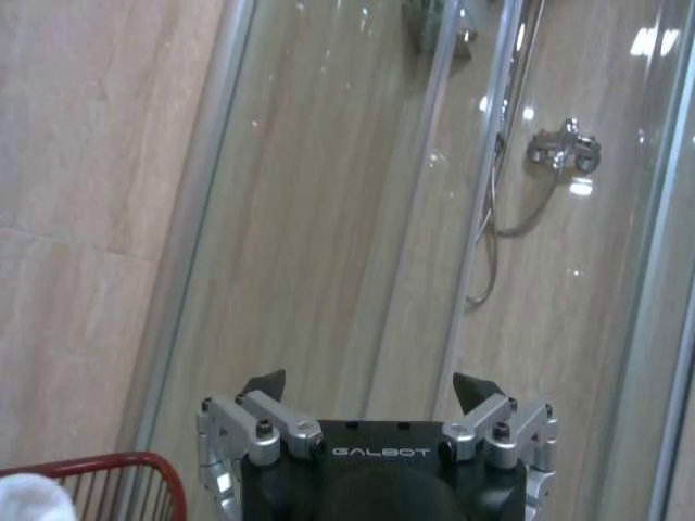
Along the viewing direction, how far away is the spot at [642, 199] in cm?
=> 105.4 cm.
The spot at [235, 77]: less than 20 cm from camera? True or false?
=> False.
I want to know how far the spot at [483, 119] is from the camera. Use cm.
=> 51.1 cm.
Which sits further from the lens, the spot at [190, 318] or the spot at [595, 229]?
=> The spot at [595, 229].
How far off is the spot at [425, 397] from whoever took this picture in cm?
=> 48.4 cm.
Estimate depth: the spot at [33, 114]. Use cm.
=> 41.5 cm.
